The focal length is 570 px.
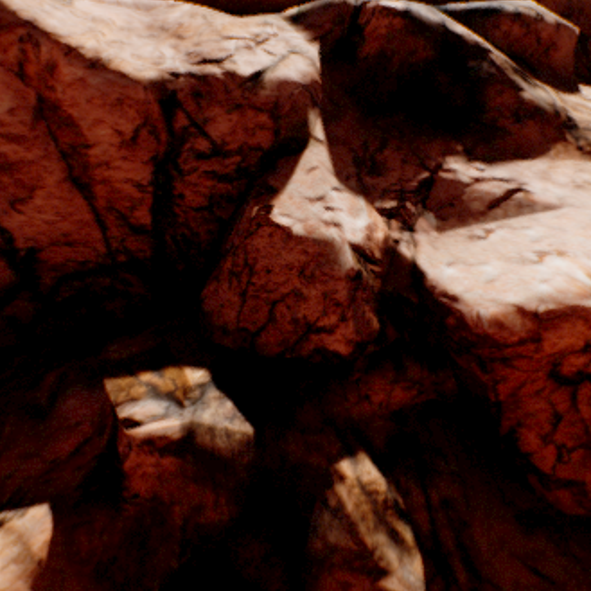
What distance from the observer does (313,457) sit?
13620mm

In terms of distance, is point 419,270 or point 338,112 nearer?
point 419,270

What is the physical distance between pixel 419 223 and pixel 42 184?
11421 millimetres

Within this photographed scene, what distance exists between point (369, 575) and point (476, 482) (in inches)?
162

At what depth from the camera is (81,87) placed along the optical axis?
16162 millimetres

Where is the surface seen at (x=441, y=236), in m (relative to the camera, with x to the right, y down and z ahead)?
(4.34, -1.84, 16.73)

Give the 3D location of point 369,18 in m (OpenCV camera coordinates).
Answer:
(2.65, -9.91, 19.26)

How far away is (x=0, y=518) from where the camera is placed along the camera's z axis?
1319 cm

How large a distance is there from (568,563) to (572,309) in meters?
5.76

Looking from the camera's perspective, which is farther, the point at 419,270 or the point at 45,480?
the point at 419,270

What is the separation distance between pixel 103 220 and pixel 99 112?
3341 millimetres

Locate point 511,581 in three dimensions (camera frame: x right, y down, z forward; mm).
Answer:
(4747, 6105, 13288)

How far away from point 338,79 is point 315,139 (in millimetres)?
3858

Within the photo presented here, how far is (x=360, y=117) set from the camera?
1917cm

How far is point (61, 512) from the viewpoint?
13722 mm

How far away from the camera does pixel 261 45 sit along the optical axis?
19.0 m

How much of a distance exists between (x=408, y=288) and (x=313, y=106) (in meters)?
6.75

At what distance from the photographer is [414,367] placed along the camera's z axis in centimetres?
1501

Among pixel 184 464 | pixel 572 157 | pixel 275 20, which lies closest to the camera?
pixel 184 464

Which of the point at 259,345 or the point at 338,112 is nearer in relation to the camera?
the point at 259,345

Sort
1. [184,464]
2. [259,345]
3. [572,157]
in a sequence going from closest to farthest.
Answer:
[184,464] → [259,345] → [572,157]

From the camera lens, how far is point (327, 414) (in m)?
14.6

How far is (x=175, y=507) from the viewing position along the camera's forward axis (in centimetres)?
1339
